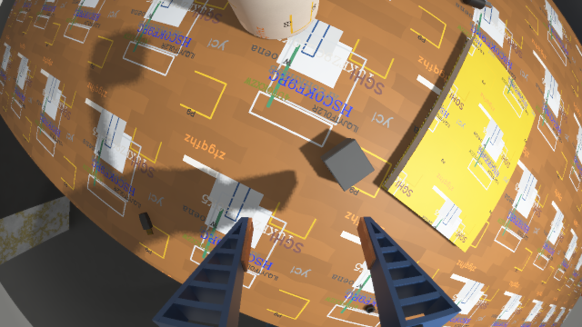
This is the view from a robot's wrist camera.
Tell me how far into the scene the plug at column 146, row 222 sits, measured from the camera. No need to be exact. Approximately 8 in.
What is the distance between the camera and the book at column 464, row 147? No need to be exact. Approximately 7 in.
The nut at column 368, row 309 is how far from the camera? No need to be exact. Approximately 9 in.
Guess how far the spot at column 319, row 181 is from the lens. No need to be exact. Approximately 8 in.
